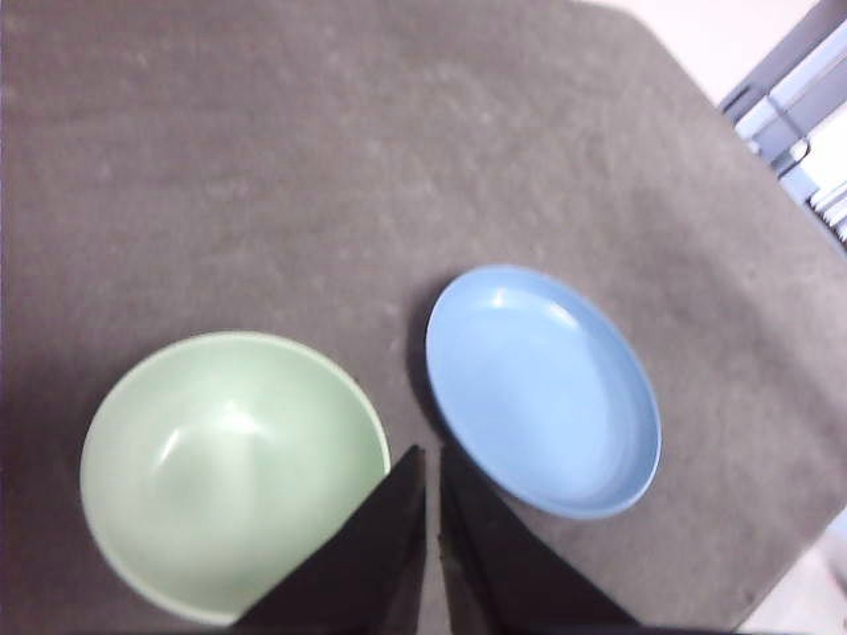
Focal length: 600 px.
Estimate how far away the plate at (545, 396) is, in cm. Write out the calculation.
Real span: about 19.7 cm
Edges: (447, 287), (639, 496)
Apparent span = sqrt((639 - 447)^2 + (496 - 287)^2) = 284 px
Depth = focal length * real span / apparent span = 600 * 19.7 / 284 = 41.6 cm
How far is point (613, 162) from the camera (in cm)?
72.9
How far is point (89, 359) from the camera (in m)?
0.33
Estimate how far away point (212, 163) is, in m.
0.44
